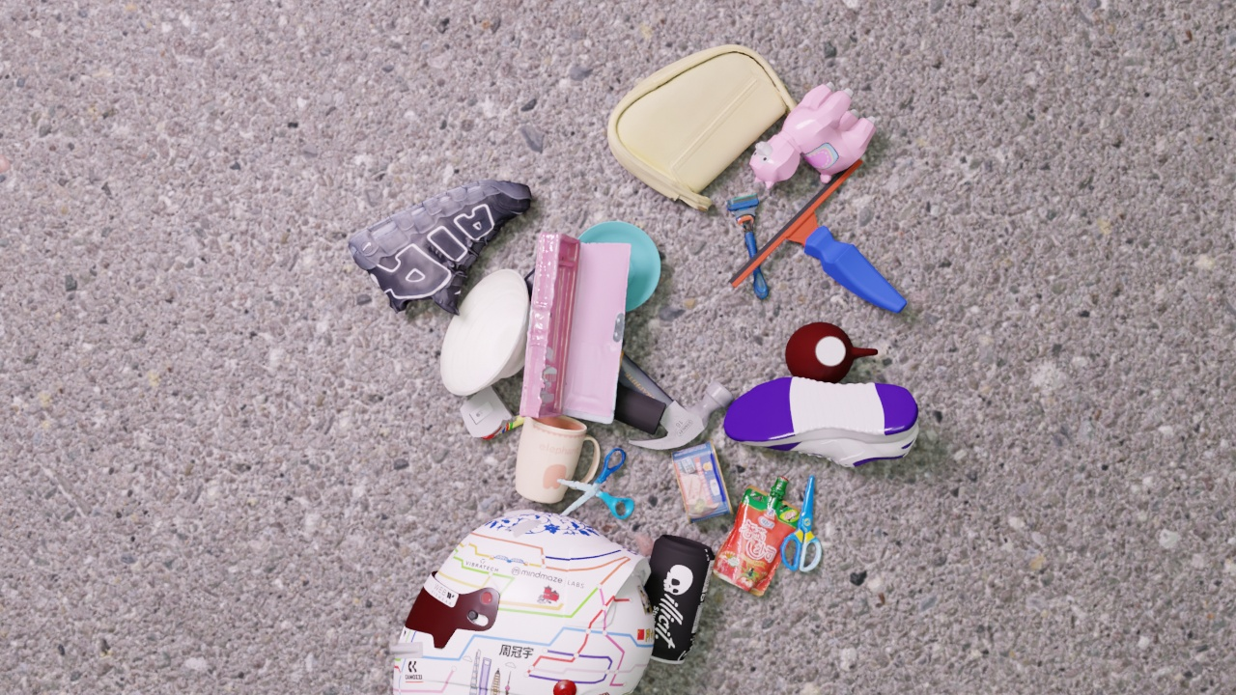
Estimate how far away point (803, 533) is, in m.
1.145
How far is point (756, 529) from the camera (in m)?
1.135
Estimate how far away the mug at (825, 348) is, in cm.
113.6
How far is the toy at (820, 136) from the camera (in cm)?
114.7
